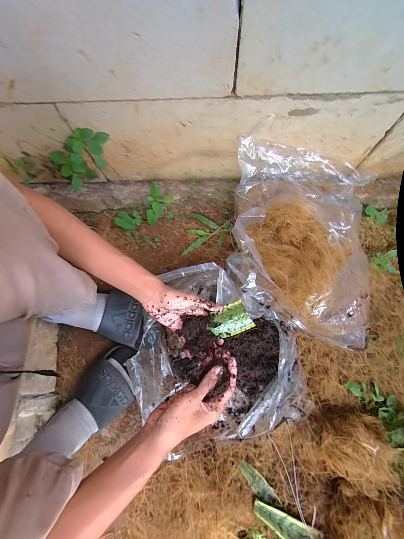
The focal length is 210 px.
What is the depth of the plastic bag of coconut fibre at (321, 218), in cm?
43.0
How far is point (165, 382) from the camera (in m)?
0.390
